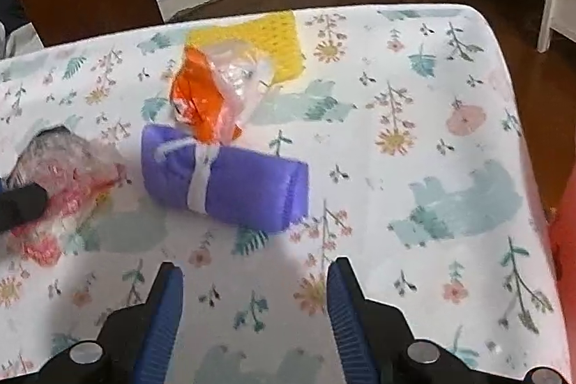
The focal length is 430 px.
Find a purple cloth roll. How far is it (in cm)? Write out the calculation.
Position in the image: (257, 190)
Edge pixels: (213, 217), (232, 145)
Span in pixels = √((232 − 213)² + (217 − 145)²) = 74 px
True span ≈ 3.5 cm
Depth = focal length × true span ÷ span in pixels = 430 × 3.5 ÷ 74 = 20.3 cm
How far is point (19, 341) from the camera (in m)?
0.18
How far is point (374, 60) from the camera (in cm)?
26.6
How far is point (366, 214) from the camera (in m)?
0.20
